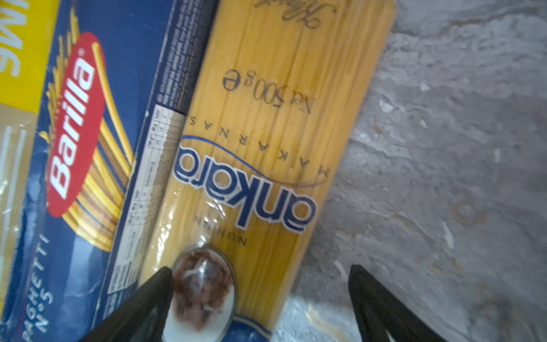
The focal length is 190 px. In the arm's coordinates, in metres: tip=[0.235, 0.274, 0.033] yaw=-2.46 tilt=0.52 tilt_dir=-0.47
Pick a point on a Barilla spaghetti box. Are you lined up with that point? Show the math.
Barilla spaghetti box: pixel (74, 124)
Going straight down, the gripper lands at: (258, 276)
Gap right in the picture ≈ -0.083 m
Gap up in the picture ≈ 0.070 m
Picture right, in the arm's axes = (cos(yaw), sin(yaw)) = (cos(-2.46), sin(-2.46)) = (-0.777, -0.630)
Picture up, in the arm's axes = (-sin(yaw), cos(yaw)) = (0.630, -0.777)
Move = gap right × picture right + gap up × picture up = -0.083 × (-0.777, -0.630) + 0.070 × (0.630, -0.777) = (0.109, -0.002) m
New position = tip + move = (0.235, 0.274) + (0.109, -0.002) = (0.344, 0.272) m
Distance to move = √(0.109² + (-0.002)²) = 0.109 m
Lined up (within 0.02 m)? 0.109 ≥ 0.02, so no
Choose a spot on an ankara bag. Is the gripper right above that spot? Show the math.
Ankara bag: pixel (266, 133)
Going straight down, the gripper lands at: (258, 276)
Gap right in the picture ≈ 0.005 m
Gap up in the picture ≈ 0.065 m
Picture right, in the arm's axes = (cos(yaw), sin(yaw)) = (cos(-2.46), sin(-2.46)) = (-0.777, -0.630)
Picture up, in the arm's axes = (-sin(yaw), cos(yaw)) = (0.630, -0.777)
Move = gap right × picture right + gap up × picture up = 0.005 × (-0.777, -0.630) + 0.065 × (0.630, -0.777) = (0.037, -0.054) m
New position = tip + move = (0.235, 0.274) + (0.037, -0.054) = (0.272, 0.220) m
Distance to move = √(0.037² + (-0.054)²) = 0.065 m
Lined up (within 0.02 m)? 0.065 ≥ 0.02, so no
